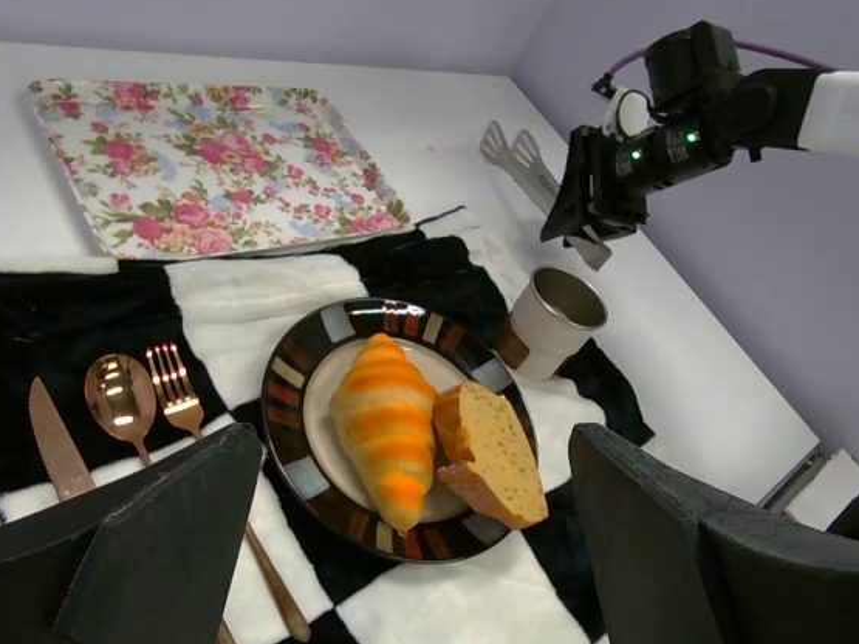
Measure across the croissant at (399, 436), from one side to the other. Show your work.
True size ≈ 10.9 cm
Opposite edges: (356, 357), (428, 489)
Size in the image = √((428 - 356)² + (489 - 357)²) = 150 px
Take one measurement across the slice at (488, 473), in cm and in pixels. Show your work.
True size ≈ 10.0 cm
Opposite edges: (457, 387), (507, 525)
Size in the image = √((507 - 457)² + (525 - 387)²) = 147 px
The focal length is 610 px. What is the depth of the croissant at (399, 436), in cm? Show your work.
Depth = focal length · true size / size in the image = 610 · 10.9 / 150 = 44.3 cm
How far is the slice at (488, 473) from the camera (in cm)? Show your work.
Depth = focal length · true size / size in the image = 610 · 10.0 / 147 = 41.5 cm
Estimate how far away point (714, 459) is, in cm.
62.8
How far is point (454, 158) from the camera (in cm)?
73.6
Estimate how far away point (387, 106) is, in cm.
73.8
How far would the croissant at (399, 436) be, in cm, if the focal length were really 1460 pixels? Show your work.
Depth = focal length · true size / size in the image = 1460 · 10.9 / 150 = 106.1 cm
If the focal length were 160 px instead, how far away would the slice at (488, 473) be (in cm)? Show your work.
Depth = focal length · true size / size in the image = 160 · 10.0 / 147 = 10.9 cm
